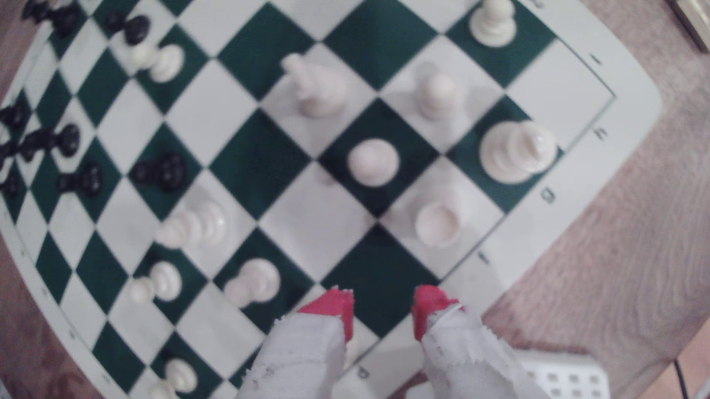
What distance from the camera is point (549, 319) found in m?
0.18

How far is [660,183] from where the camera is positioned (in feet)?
0.56

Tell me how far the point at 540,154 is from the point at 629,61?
99mm

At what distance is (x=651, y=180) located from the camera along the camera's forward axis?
0.17 metres

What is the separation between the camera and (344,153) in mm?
186

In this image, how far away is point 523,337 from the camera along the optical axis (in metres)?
0.19

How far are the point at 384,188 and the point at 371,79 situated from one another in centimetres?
4.5

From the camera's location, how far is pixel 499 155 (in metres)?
0.16

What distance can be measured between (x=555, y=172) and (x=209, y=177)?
0.491 feet

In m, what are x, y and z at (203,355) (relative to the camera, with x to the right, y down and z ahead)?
(-0.084, 0.074, 0.204)

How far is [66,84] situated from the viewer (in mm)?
201

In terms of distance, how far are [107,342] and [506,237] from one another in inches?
8.79

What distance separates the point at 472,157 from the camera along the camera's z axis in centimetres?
18.0

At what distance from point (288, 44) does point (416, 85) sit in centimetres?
5.8

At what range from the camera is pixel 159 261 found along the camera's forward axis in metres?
0.20

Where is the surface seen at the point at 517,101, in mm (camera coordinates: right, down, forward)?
(59, -44, 175)

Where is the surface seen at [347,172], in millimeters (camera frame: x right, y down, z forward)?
(-10, -15, 186)
